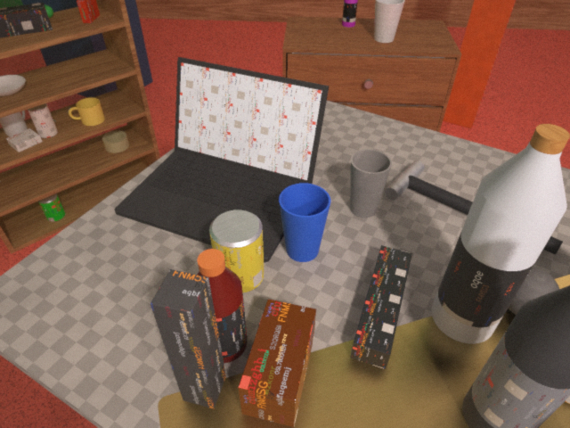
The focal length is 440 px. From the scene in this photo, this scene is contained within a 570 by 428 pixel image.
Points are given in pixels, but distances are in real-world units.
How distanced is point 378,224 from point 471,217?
10.87 inches

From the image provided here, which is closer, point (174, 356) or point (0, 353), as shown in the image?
point (174, 356)

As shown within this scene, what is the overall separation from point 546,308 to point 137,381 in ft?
1.555

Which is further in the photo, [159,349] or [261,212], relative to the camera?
[261,212]

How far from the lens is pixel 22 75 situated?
1658 millimetres

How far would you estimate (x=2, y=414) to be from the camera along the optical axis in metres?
1.293

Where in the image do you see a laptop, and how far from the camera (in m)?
[232, 151], 0.872 m

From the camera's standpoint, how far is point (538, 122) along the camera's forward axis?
2.494m

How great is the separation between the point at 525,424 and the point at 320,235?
0.349 m

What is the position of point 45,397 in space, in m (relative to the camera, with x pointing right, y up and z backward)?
(-0.721, -0.552, -1.330)

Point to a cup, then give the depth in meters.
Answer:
(304, 227), 0.647 meters

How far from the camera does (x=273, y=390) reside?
484 millimetres

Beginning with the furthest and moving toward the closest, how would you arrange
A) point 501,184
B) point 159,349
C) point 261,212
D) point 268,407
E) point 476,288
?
point 261,212 → point 159,349 → point 476,288 → point 268,407 → point 501,184

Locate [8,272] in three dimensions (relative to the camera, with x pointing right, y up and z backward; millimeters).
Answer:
(-435, -92, -695)

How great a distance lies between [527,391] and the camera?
0.424 metres

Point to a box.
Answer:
(381,308)

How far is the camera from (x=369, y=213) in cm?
78.3

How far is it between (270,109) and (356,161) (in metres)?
0.190

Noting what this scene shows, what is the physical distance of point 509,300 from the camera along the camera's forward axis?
0.548 meters

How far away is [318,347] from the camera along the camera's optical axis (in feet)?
1.976
